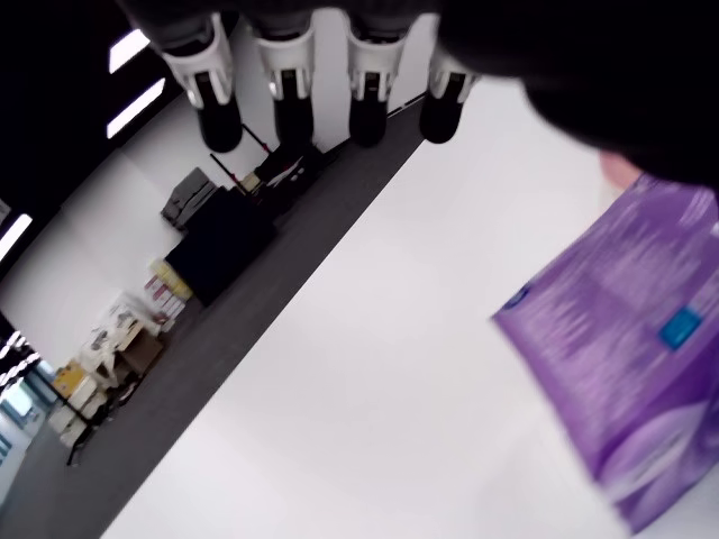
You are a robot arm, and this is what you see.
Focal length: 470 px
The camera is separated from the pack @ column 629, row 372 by 10 cm.
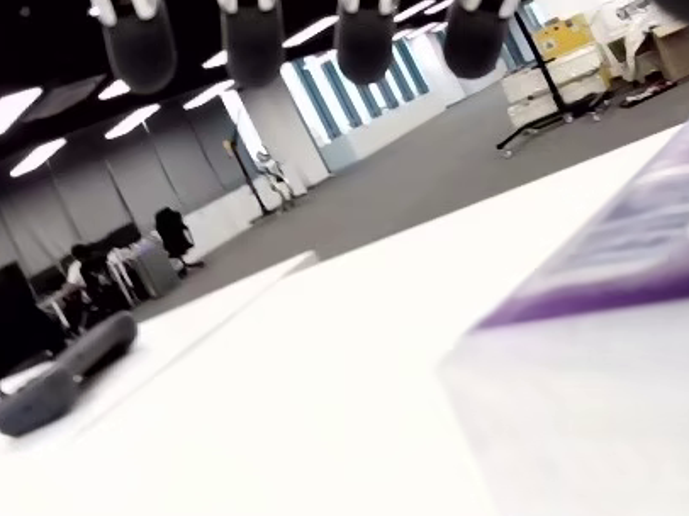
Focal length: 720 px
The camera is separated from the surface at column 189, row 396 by 41 cm.
